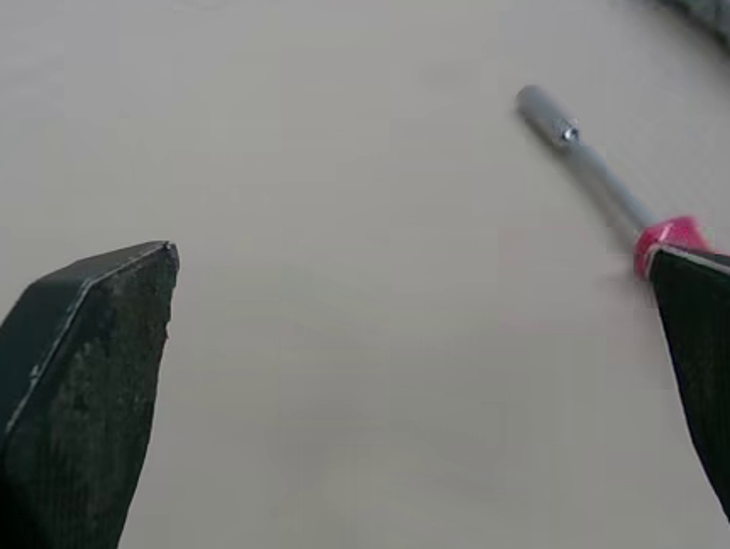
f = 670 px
- the point at <92, 361> distance to camera (inches): 2.7
- front-most of the point at <0, 336>, the point at <676, 263>: point at <0, 336>
- 3D dist the point at <92, 361> to the point at <49, 385> (inches): 0.3
- real distance the point at <676, 263> to the point at <0, 336> (inches): 3.3
